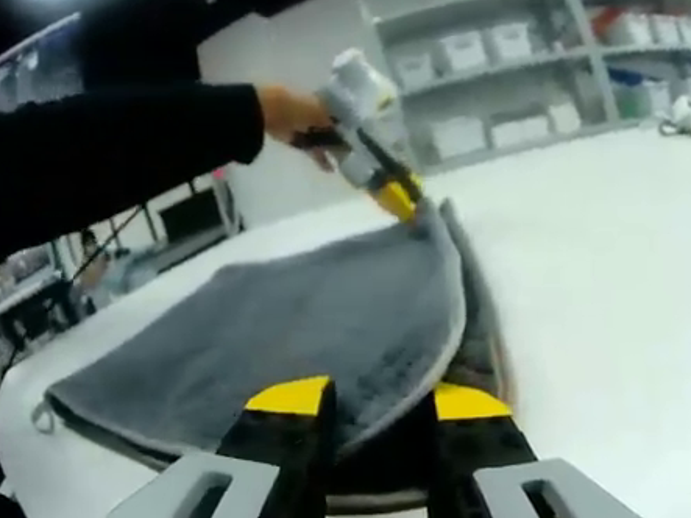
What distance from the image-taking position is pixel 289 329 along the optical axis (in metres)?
0.242

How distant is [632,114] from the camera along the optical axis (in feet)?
5.876

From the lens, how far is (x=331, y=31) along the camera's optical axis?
7.935ft

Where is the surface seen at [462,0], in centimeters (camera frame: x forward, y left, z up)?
(159.5, -74.8, 169.7)

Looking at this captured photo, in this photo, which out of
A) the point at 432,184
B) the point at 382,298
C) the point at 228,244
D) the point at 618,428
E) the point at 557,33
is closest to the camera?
the point at 618,428

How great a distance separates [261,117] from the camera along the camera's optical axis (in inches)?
12.65

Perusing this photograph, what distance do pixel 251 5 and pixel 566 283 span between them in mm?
3298

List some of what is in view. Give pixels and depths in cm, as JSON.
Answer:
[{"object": "grey towel", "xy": [301, 319], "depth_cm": 25.4}]

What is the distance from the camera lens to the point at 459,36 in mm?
1652

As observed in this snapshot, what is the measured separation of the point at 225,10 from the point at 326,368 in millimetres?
3316

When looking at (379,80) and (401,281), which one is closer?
(401,281)

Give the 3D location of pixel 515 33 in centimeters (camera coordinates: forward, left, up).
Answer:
(155.7, -107.8, 143.8)

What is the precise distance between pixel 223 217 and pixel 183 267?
6.926 feet

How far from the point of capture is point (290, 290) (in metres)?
0.322

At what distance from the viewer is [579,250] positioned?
8.29 inches

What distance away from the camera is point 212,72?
2655 millimetres

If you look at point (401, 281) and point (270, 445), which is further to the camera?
point (401, 281)

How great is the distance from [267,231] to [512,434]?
1.001 metres
